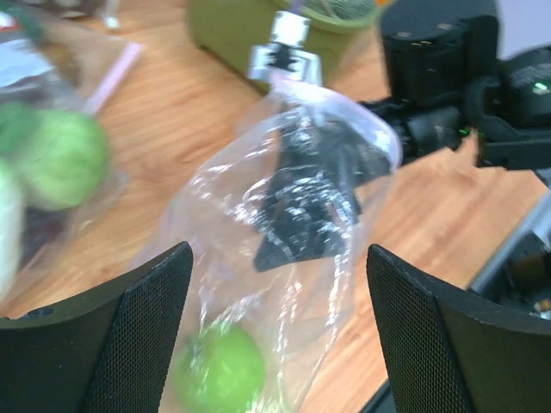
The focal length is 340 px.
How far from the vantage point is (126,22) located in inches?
19.33

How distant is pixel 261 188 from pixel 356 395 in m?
0.280

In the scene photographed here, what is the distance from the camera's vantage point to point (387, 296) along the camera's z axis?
0.387 ft

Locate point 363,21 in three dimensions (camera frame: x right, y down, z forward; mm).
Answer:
(92, -210, 373)

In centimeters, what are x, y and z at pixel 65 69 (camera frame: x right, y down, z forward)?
(-25.3, -16.4, 38.9)

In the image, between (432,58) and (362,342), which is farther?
(362,342)

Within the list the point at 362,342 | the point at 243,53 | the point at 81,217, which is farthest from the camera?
the point at 243,53

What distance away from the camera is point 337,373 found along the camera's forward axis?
1.215 feet

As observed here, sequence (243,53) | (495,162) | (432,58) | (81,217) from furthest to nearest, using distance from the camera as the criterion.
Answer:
(243,53), (81,217), (495,162), (432,58)

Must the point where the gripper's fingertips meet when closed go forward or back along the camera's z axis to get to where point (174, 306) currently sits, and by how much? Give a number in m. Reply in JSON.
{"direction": "back", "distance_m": 0.027}

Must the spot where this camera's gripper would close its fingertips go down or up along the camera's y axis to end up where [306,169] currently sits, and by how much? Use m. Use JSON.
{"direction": "up", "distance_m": 0.046}

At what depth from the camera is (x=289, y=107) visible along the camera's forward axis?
22.6 cm

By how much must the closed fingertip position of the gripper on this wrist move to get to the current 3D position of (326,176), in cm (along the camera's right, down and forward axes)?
(3.2, -4.2, 7.7)

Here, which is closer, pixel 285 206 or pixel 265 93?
pixel 285 206

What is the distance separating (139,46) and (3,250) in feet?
1.016

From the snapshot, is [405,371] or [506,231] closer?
[405,371]

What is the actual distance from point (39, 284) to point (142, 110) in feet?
0.783

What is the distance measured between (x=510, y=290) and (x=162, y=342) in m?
0.526

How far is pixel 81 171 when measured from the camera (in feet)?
0.991

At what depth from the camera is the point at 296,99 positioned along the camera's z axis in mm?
224

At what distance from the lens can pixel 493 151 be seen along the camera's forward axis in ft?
0.760

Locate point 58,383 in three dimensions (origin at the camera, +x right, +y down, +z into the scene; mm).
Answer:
(-41, 32, 61)

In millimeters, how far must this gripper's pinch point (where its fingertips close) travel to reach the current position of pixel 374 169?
125

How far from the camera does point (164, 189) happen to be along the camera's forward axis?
0.401 meters

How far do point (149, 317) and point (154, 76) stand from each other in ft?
1.471

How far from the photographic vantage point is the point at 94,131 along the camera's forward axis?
0.314 meters

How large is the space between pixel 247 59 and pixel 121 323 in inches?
17.31
